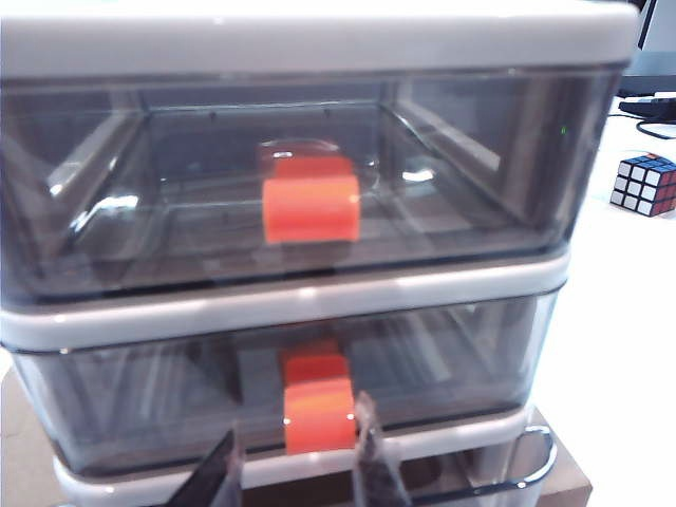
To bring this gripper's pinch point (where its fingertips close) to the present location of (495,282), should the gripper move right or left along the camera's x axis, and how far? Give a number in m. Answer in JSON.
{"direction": "right", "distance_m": 0.044}

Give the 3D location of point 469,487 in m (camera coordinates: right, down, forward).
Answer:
(0.038, 0.073, 0.151)

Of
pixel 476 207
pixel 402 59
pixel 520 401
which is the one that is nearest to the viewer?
pixel 402 59

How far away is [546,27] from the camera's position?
9.5 centimetres

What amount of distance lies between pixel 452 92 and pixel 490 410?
90 millimetres

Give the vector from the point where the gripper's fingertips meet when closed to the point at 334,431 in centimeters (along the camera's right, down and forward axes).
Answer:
(0.6, 0.2, 1.4)

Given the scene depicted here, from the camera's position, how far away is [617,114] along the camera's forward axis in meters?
1.056

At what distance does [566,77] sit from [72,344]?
120 millimetres

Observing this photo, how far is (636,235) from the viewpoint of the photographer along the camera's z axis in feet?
1.842

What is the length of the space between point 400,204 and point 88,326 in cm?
7.3

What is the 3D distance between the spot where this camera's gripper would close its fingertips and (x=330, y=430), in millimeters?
15

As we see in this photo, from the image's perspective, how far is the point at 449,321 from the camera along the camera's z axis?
0.123 metres

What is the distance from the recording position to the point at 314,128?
0.328ft

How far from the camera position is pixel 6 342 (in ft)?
0.334

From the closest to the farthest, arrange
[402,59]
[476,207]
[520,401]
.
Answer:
[402,59]
[476,207]
[520,401]

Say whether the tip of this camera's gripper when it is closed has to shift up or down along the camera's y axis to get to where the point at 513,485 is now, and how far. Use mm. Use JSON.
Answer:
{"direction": "down", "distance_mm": 34}

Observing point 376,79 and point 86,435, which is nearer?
point 376,79

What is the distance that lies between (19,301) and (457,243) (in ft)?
0.318

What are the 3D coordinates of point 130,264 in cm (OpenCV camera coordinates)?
(-4.6, 0.2, 10.3)

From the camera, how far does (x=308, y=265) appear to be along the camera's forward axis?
0.362 ft

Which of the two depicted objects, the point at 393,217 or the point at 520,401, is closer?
the point at 393,217

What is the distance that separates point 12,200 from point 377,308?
0.254 feet

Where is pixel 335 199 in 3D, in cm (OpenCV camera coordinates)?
(-0.2, -1.1, 9.5)

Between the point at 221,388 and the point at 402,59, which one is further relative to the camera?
the point at 221,388

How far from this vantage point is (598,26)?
0.315 ft

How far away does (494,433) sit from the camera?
135 millimetres

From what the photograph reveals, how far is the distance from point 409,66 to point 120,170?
61 millimetres
